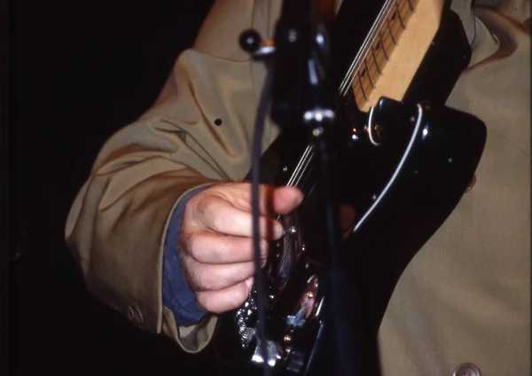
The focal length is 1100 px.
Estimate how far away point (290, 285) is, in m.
0.87
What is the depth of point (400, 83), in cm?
85.3
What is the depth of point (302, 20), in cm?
58.1
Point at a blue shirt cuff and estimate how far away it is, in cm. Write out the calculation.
Location: (175, 272)
Edge pixels: (180, 199), (180, 325)
Span in the image = 325 − 199 = 126 px
True span ≈ 10.5 cm
Depth = focal length × true span / span in the image = 1100 × 10.5 / 126 = 91.7 cm
